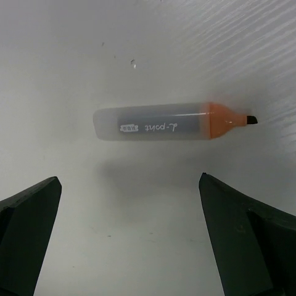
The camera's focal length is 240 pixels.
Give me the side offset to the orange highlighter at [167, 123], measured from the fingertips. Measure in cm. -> 2.5 to the right
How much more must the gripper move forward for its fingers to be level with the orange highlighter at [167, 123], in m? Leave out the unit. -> 0.036
